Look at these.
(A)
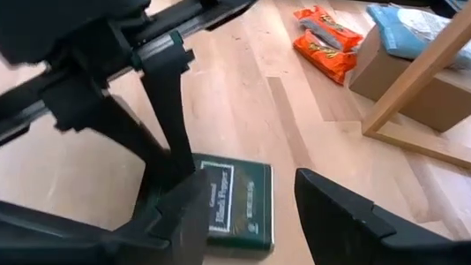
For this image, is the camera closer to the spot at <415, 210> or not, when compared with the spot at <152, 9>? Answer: Yep.
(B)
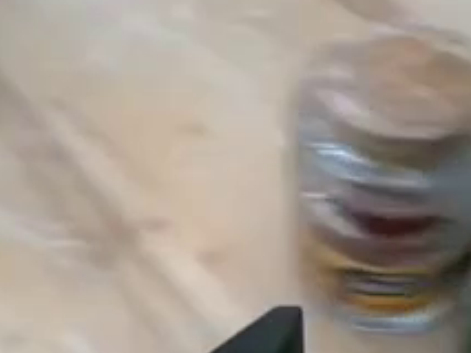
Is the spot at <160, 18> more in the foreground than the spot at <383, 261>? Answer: Nope.
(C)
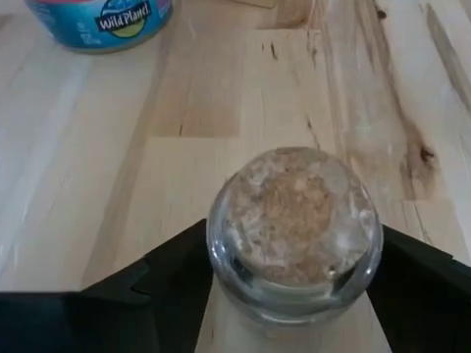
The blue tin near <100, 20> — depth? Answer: Looks like 17.0cm.
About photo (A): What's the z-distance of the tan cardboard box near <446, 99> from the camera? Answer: Around 26.5cm.
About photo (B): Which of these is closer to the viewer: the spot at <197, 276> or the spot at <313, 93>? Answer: Going with the spot at <313, 93>.
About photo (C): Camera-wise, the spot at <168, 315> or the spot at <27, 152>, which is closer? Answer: The spot at <168, 315> sits closer.
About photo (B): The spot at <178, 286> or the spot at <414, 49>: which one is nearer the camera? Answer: Should be the spot at <414, 49>.
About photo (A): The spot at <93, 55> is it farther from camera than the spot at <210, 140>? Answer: Nope.
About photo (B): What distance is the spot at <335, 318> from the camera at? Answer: Somewhere near 15.6cm.
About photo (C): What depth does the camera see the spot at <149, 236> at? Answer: Roughly 12.5cm from the viewpoint.
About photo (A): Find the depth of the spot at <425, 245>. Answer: 4.9cm, roughly.
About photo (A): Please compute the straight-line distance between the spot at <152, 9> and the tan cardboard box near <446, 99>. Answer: Approximately 30.6cm.
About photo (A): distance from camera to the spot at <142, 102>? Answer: Roughly 23.9cm.
